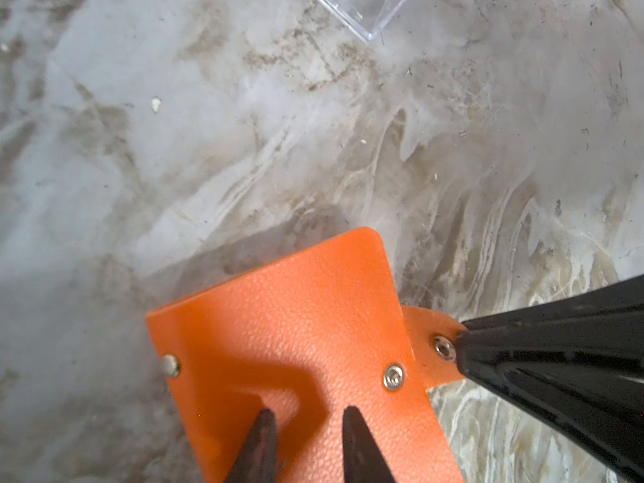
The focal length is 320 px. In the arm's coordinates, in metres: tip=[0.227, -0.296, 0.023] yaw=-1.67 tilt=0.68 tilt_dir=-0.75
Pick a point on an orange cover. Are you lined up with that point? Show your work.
Orange cover: at (287, 340)
Going straight down, the gripper lands at: (298, 424)
Error right in the picture ~ -0.003 m
Error up in the picture ~ 0.025 m
Picture right, in the arm's axes = (cos(yaw), sin(yaw)) = (cos(-1.67), sin(-1.67)) = (-0.099, -0.995)
Picture up, in the arm's axes = (-sin(yaw), cos(yaw)) = (0.995, -0.099)
Move = error right * picture right + error up * picture up = -0.003 * (-0.099, -0.995) + 0.025 * (0.995, -0.099) = (0.025, 0.001) m
Target = tip + move = (0.227, -0.296) + (0.025, 0.001) = (0.252, -0.295) m
Length of the move = sqrt(0.025**2 + 0.001**2) = 0.025 m
Lined up (within 0.02 m)? 0.025 >= 0.02, so no
